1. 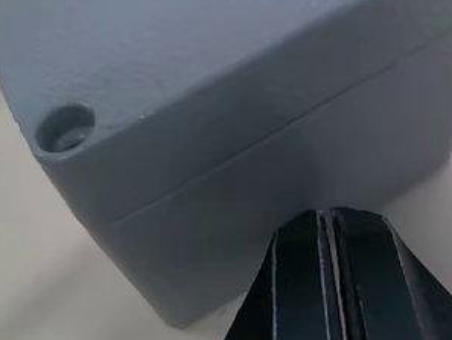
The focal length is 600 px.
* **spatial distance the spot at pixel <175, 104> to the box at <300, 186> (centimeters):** 3.0
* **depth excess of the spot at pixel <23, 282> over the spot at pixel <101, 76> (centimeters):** 5.0
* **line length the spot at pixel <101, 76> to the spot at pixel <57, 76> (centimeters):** 0.5
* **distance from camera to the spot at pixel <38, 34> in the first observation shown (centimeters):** 7.8
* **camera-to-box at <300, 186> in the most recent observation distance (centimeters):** 9.1
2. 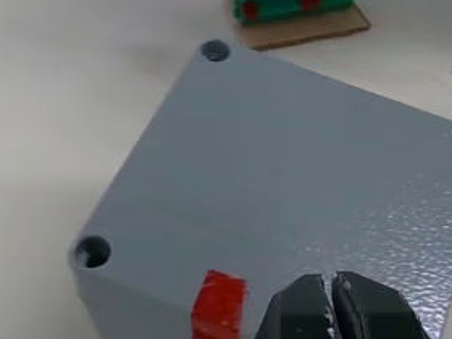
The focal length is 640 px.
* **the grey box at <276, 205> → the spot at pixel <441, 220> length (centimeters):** 3.6
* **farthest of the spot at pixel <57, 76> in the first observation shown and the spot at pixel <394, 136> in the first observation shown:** spot at pixel <394, 136> in the first observation shown
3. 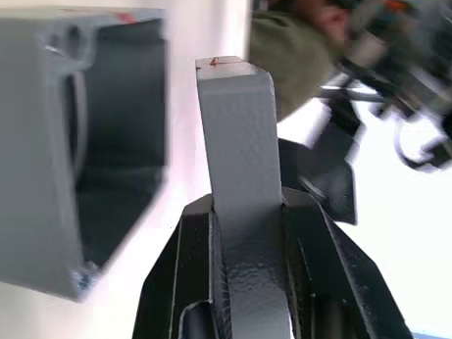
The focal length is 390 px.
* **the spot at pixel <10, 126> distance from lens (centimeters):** 8.5
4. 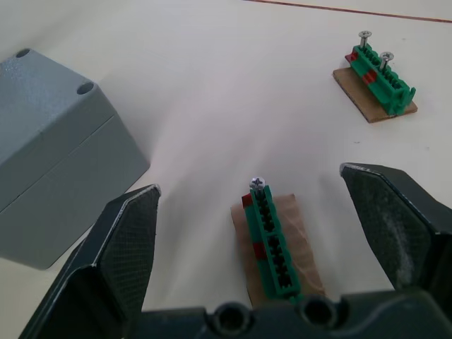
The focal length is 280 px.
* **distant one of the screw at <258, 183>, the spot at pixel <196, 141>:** spot at pixel <196, 141>
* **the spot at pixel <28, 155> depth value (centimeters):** 9.6
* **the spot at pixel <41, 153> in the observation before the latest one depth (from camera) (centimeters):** 8.6
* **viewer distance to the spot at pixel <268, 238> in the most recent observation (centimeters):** 10.4
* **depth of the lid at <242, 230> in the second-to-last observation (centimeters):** 8.7
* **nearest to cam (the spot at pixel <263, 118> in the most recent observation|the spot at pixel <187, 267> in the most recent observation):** spot at pixel <187, 267> in the most recent observation
